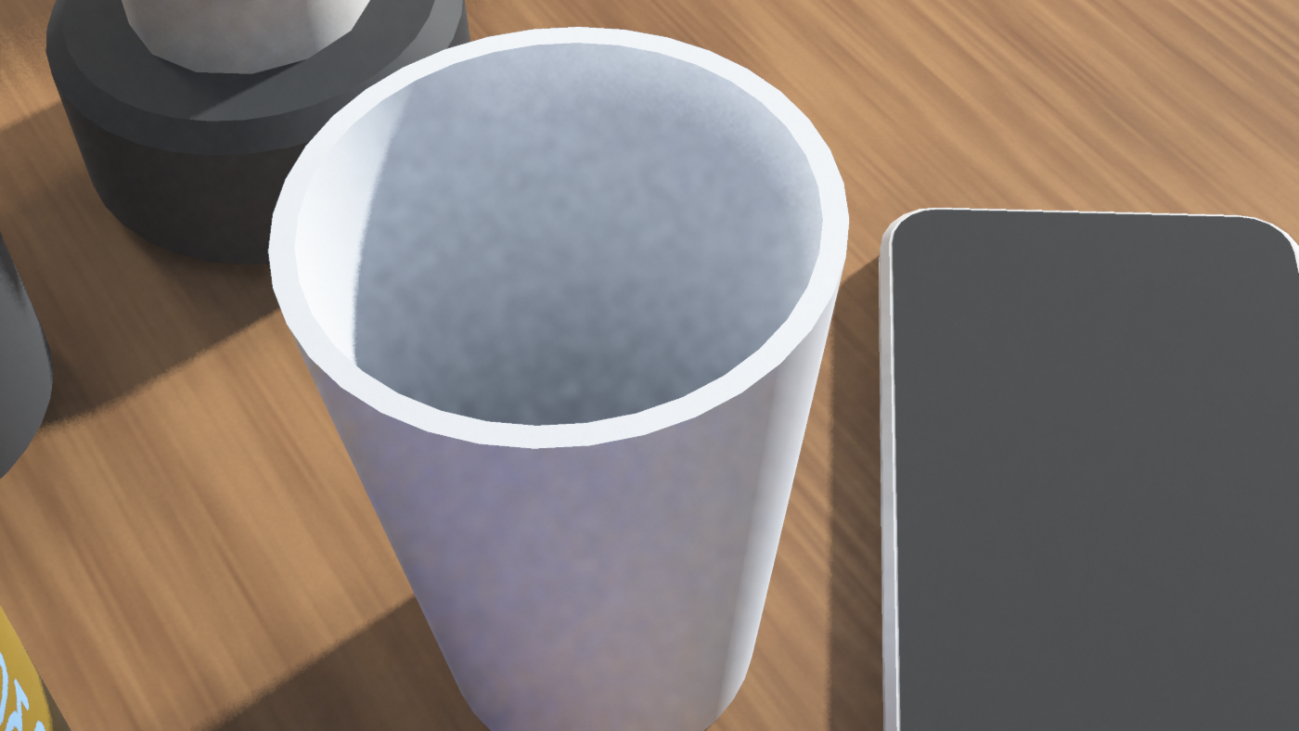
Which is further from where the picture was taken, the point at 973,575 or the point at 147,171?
the point at 147,171

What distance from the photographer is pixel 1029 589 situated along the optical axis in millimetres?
279

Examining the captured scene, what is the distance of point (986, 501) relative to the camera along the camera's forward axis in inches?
11.38

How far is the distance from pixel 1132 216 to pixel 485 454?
168 millimetres

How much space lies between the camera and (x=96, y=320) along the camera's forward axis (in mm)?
331

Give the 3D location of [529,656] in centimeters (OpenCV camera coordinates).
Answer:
(-1.6, 3.8, 24.1)

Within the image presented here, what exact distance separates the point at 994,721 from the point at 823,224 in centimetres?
8.9

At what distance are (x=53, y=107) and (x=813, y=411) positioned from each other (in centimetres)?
16.5

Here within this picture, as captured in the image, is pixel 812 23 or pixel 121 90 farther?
pixel 812 23

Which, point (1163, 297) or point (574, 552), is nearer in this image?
point (574, 552)

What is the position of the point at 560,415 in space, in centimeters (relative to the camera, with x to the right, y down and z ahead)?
(-1.3, 0.7, 28.1)

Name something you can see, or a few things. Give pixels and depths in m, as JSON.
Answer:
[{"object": "cup", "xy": [572, 304], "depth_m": 0.266}]

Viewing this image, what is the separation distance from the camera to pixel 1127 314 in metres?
0.31

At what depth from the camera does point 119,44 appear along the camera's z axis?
1.065 ft

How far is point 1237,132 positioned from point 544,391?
15.4cm

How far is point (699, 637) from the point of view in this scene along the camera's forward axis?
0.804ft

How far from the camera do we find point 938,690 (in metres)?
0.27

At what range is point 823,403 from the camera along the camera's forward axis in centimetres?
31.3
